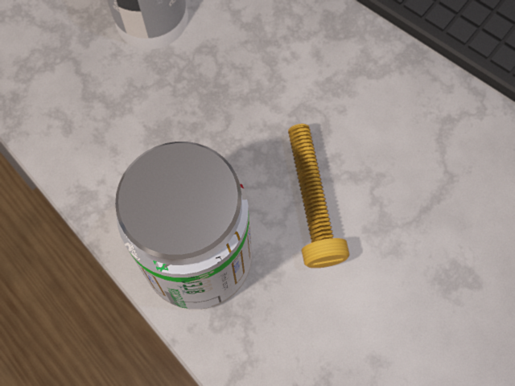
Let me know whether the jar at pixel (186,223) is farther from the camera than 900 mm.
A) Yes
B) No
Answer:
B) No
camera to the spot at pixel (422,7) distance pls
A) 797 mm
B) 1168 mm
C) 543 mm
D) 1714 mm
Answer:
C) 543 mm
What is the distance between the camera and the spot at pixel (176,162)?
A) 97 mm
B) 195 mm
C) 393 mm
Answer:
C) 393 mm
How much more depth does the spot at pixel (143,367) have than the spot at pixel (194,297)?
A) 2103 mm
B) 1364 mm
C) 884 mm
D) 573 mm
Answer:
C) 884 mm
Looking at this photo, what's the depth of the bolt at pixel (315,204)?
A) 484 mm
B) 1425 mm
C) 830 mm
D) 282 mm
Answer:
A) 484 mm
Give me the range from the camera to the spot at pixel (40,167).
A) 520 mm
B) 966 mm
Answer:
A) 520 mm
